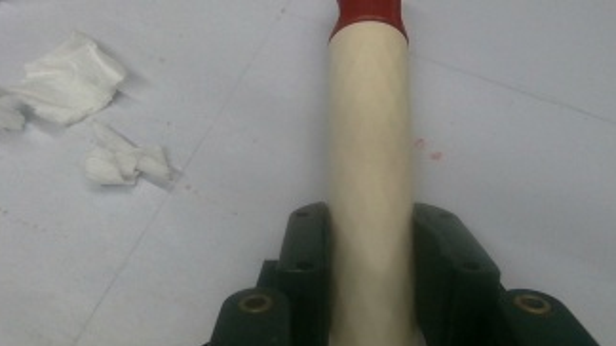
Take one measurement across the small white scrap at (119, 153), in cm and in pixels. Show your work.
Physical span ~ 2.2 cm
Endpoints: (90, 153), (164, 153)
Apparent span = 164 - 90 = 74 px
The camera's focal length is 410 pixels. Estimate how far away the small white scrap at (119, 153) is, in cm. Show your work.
Depth = focal length * physical span / apparent span = 410 * 2.2 / 74 = 12.2 cm
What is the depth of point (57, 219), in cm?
11.7
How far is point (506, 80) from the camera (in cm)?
13.9
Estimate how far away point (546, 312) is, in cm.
6.8
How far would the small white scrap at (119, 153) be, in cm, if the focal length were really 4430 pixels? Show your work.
Depth = focal length * physical span / apparent span = 4430 * 2.2 / 74 = 131.7 cm
